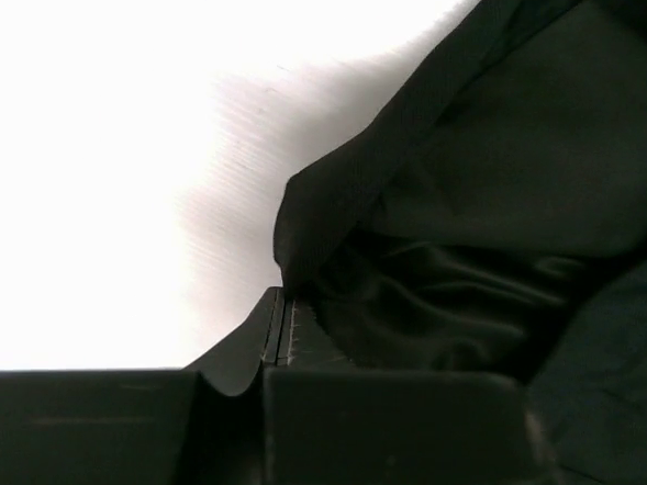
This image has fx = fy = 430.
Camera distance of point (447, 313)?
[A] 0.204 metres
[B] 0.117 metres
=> [A]
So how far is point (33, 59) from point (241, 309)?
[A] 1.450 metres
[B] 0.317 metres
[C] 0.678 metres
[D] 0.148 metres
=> [D]
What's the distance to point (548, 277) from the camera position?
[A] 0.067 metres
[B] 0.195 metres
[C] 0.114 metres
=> [B]
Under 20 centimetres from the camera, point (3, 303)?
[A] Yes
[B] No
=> [B]
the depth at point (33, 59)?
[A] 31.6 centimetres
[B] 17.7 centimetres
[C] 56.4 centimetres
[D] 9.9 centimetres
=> [B]
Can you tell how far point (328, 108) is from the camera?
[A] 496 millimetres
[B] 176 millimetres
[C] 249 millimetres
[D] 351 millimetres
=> [B]
